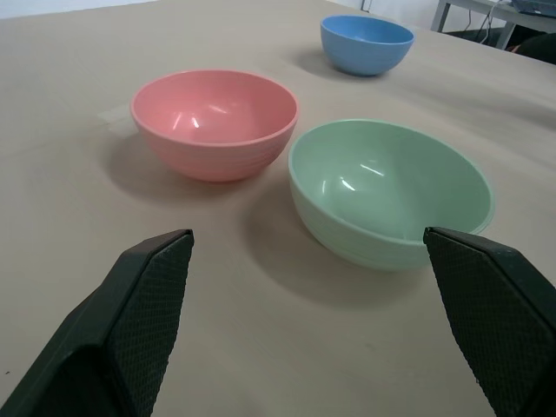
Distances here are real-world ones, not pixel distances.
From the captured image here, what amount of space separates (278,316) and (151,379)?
0.130m

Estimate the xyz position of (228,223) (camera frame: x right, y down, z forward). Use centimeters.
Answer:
(-3.5, 1.0, 24.5)

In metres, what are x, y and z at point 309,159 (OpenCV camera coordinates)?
(0.024, -0.039, 0.262)

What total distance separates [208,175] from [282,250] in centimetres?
8.2

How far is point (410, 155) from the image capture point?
0.272m

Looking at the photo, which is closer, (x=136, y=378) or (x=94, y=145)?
(x=136, y=378)

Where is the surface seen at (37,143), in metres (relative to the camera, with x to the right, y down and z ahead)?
(-0.217, -0.060, 0.306)

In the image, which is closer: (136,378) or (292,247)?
(136,378)

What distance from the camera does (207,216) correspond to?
0.249 metres

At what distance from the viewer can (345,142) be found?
0.281 m

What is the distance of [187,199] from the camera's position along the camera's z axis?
26.2 cm

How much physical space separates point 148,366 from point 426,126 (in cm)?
40.0

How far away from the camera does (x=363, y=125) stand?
0.273m

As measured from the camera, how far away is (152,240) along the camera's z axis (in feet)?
0.287

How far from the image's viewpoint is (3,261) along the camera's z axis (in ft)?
0.689

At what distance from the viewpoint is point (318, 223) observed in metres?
0.199

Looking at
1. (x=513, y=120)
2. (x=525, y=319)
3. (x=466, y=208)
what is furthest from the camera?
(x=513, y=120)

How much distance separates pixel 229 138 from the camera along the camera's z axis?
318mm

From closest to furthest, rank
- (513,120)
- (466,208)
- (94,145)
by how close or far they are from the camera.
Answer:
(466,208) → (94,145) → (513,120)

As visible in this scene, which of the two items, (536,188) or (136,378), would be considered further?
(536,188)

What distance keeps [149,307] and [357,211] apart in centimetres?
20.9
